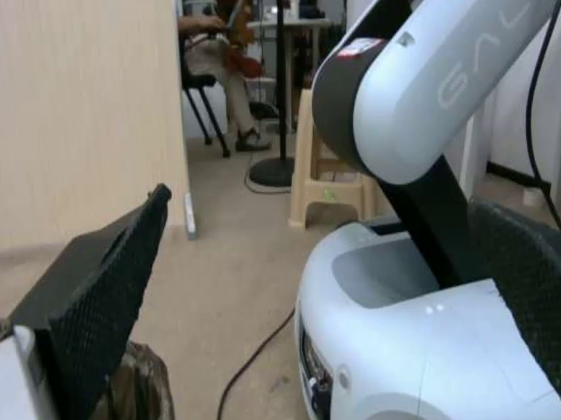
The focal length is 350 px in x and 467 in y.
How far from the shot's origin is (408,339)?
0.462 m

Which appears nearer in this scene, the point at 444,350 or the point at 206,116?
the point at 444,350

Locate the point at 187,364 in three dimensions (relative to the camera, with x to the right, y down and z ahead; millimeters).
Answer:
(-213, 267, 813)

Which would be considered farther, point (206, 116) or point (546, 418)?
point (206, 116)

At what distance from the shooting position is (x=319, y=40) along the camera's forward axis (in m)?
4.423

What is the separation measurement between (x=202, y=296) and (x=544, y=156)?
1.545 m

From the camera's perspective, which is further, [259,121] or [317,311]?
[259,121]

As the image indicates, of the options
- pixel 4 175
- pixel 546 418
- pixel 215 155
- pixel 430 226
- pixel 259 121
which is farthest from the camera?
pixel 259 121

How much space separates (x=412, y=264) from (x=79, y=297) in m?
0.689

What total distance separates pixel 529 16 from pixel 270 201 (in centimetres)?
129.9

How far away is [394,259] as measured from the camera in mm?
685

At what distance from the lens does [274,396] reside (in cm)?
72.1

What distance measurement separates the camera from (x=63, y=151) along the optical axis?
1.273 meters

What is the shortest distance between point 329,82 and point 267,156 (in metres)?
1.781

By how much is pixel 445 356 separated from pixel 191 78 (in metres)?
2.169

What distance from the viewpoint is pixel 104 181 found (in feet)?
4.364

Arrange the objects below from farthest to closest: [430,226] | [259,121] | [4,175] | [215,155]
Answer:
[259,121]
[215,155]
[4,175]
[430,226]

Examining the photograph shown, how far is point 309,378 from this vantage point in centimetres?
62.6

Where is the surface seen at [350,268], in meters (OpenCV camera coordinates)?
(0.131, 0.083, 0.653)

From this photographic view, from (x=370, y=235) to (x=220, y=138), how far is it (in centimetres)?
176.5

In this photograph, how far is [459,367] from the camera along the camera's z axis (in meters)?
0.417

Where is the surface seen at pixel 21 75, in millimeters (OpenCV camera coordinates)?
(-862, -337, 1192)

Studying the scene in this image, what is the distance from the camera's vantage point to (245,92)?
2.380 metres
